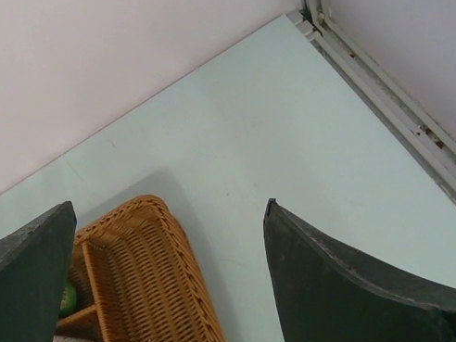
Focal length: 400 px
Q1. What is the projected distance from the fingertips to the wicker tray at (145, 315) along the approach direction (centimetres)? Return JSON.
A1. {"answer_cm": 9.1}

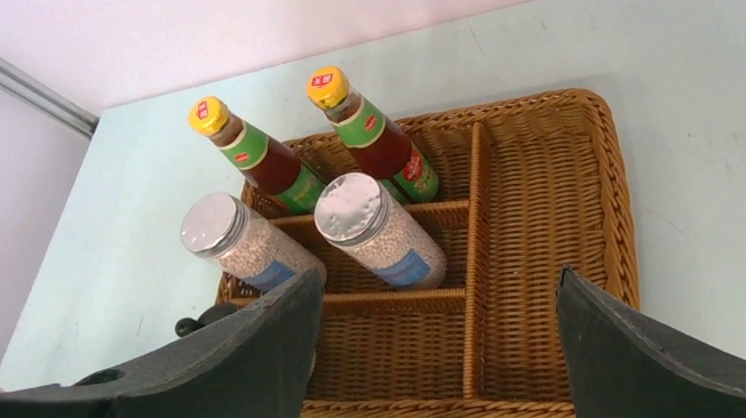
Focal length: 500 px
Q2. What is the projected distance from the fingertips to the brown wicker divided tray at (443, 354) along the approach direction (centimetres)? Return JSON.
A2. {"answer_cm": 11.3}

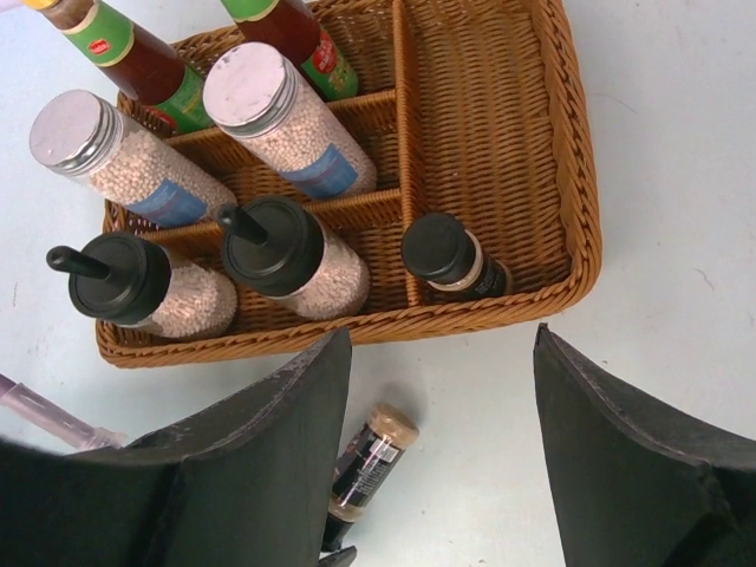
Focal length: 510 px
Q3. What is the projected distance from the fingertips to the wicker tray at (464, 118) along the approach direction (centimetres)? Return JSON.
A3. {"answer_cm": 29.6}

